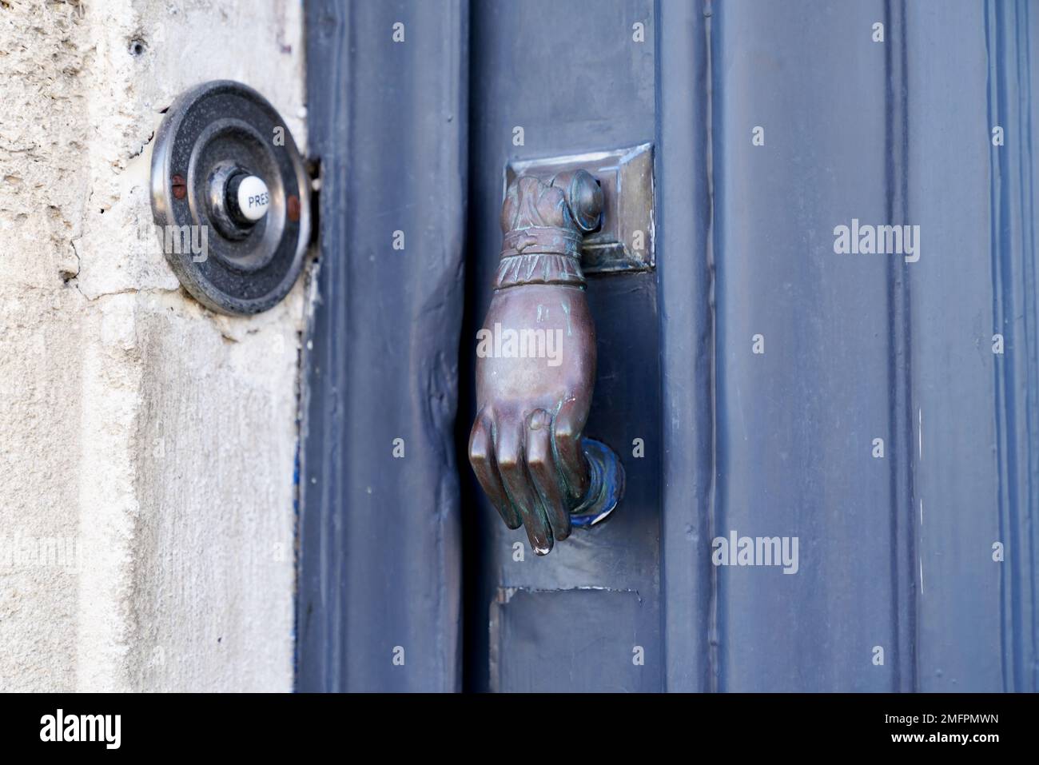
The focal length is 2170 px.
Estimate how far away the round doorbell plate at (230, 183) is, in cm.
72.5
